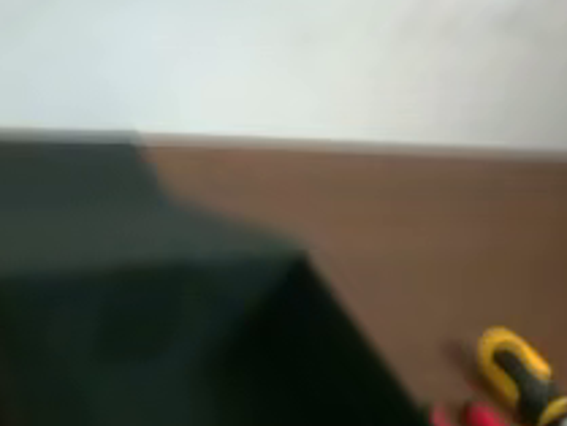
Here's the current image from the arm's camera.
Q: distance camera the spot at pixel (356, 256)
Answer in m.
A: Approximately 0.674 meters
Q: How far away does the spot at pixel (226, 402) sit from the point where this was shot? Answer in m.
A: Approximately 0.500 meters
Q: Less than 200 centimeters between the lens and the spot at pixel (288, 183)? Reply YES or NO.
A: YES
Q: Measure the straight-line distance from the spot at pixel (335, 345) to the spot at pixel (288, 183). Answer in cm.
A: Approximately 26.7 centimeters
